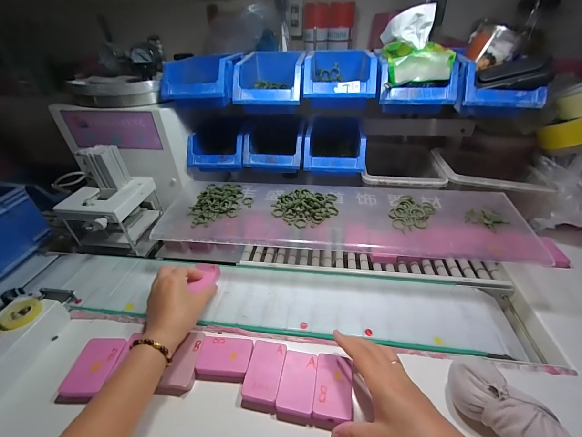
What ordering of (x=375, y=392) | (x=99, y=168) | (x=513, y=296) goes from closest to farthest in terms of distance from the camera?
1. (x=375, y=392)
2. (x=513, y=296)
3. (x=99, y=168)

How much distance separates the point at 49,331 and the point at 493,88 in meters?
0.789

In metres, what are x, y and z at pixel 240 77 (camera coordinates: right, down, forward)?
(-0.091, -0.256, 0.481)

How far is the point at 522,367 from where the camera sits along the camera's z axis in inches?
14.11

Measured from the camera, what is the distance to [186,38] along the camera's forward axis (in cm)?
94.8

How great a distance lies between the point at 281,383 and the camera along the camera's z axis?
32.9 cm

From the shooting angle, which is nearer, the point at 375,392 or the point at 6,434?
the point at 375,392

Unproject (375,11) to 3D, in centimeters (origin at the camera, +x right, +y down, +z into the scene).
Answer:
(22.2, -54.3, 69.8)

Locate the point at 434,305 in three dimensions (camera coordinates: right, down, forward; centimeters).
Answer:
(22.7, 13.6, 41.9)

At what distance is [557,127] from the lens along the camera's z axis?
0.492 m

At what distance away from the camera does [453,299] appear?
42.6cm

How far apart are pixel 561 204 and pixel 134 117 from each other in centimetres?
83.2

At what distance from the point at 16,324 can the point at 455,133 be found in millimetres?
884

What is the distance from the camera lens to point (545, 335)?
15.66 inches

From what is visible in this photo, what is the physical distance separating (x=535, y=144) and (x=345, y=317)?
0.519 meters

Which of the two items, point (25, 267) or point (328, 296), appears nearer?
point (328, 296)

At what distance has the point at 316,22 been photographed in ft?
2.225

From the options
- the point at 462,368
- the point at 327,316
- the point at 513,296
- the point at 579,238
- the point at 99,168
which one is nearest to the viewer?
the point at 462,368

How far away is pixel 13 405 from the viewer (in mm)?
346

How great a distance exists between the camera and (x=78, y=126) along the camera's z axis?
0.540m

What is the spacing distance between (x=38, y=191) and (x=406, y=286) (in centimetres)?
82.6

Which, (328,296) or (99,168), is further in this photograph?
(99,168)

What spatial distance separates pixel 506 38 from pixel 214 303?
659 millimetres
